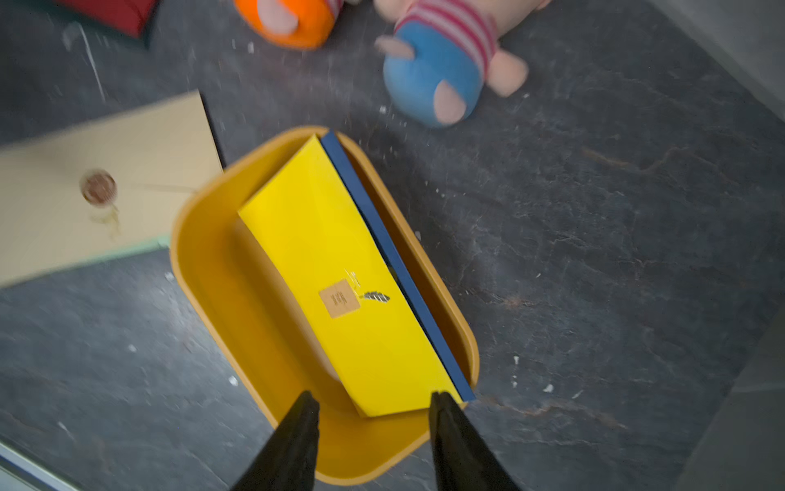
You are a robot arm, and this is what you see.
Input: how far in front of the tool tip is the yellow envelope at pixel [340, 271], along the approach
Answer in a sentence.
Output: The approach depth from the fingertips to the yellow envelope at pixel [340, 271] is about 12.6 centimeters.
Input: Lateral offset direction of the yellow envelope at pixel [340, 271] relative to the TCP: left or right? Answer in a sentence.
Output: The lateral correction needed for the yellow envelope at pixel [340, 271] is to the left.
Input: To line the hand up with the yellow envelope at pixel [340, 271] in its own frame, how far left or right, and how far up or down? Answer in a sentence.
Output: In the gripper's frame, pointing the fingers straight at the yellow envelope at pixel [340, 271] calls for a shift of 3.2 centimeters left and 2.7 centimeters down.
